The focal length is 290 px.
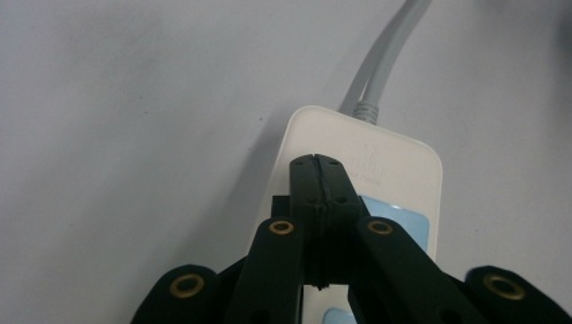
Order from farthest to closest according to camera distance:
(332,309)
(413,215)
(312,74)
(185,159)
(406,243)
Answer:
(312,74) > (185,159) > (413,215) > (332,309) > (406,243)

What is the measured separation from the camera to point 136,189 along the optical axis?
13.2 cm

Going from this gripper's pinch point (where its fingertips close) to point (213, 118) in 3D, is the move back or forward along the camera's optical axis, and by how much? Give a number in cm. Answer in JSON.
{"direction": "forward", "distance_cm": 3.6}

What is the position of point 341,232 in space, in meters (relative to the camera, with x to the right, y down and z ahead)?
(0.015, 0.019, 0.077)

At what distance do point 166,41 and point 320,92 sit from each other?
89mm

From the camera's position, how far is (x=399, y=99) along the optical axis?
17.2 centimetres

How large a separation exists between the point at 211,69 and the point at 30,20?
9.4cm

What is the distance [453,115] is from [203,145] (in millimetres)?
146

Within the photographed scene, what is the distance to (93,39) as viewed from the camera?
0.501 feet

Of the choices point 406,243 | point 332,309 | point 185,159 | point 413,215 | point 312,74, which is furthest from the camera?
point 312,74

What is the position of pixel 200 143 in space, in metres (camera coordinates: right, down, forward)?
(-0.042, -0.009, 0.144)

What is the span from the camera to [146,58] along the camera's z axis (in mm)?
154

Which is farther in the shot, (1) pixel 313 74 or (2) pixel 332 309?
(1) pixel 313 74

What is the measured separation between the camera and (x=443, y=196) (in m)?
0.15

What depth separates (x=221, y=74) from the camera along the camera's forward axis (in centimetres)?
15.8

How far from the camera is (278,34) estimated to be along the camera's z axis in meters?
0.17

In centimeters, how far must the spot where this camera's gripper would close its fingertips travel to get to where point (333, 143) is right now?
2.0

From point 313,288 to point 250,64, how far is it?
12.3 centimetres

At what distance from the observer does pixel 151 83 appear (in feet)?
0.49

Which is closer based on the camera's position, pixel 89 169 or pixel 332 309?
pixel 332 309

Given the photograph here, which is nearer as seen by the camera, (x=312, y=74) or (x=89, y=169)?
(x=89, y=169)

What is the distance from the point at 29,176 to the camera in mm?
127

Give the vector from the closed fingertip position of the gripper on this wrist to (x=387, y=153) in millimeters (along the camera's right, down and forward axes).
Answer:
(34, -11, 11)

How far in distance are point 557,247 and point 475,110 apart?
8.6cm

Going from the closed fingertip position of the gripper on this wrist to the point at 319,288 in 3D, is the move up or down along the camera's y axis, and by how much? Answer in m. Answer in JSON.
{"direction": "down", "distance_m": 0.027}

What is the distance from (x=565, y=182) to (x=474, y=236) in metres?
0.07

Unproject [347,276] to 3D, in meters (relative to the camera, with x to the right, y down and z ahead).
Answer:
(0.016, 0.030, 0.078)
